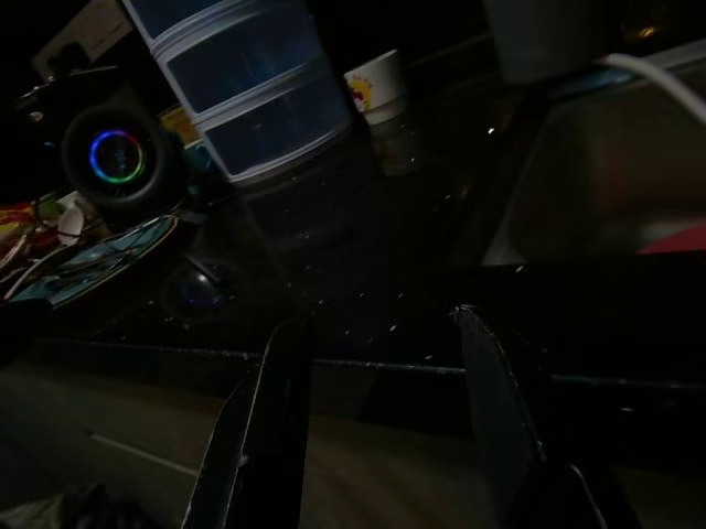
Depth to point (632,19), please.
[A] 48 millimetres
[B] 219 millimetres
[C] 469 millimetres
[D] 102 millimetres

[C] 469 millimetres

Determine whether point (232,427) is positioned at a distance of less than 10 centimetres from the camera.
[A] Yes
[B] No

[A] Yes

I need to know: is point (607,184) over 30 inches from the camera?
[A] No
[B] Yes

[A] No

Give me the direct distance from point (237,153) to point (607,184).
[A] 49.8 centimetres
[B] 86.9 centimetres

[A] 49.8 centimetres

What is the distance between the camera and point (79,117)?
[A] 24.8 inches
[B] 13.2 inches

[A] 24.8 inches

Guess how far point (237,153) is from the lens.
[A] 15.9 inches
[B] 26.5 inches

[B] 26.5 inches

